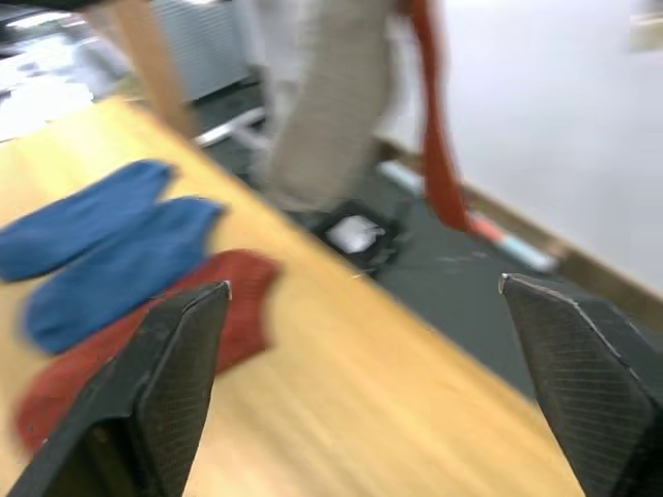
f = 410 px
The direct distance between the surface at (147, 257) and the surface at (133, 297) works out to 39 mm.
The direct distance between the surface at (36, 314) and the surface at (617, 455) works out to 377 mm.
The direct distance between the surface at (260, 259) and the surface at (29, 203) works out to 273 mm.
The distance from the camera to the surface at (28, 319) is 316 mm.
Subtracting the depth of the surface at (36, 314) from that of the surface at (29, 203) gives 95 mm.
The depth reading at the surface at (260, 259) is 325 mm.
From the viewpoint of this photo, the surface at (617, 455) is 63 mm away.
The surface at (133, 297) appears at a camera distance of 317 mm.
